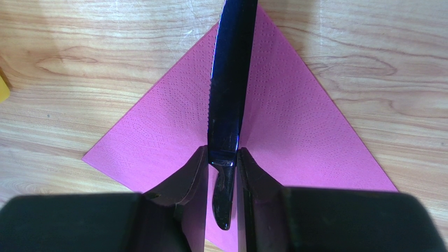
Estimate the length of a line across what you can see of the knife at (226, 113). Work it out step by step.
Physical span ~ 1.9 cm
Edge pixels: (209, 111), (242, 115)
Span in the image = sqrt((242 - 209)**2 + (115 - 111)**2) = 33 px
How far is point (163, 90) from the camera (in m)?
0.138
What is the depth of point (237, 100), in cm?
11.9
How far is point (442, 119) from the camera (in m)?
0.114
